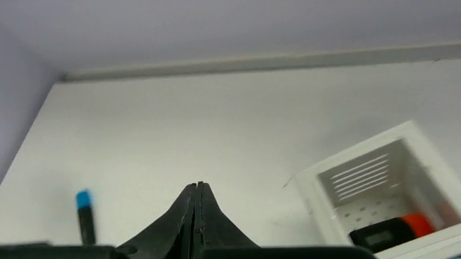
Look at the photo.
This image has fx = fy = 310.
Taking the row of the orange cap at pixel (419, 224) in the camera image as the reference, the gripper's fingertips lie above it.
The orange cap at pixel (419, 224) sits 21.7 cm from the gripper's fingertips.
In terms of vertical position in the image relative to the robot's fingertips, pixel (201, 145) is further up.
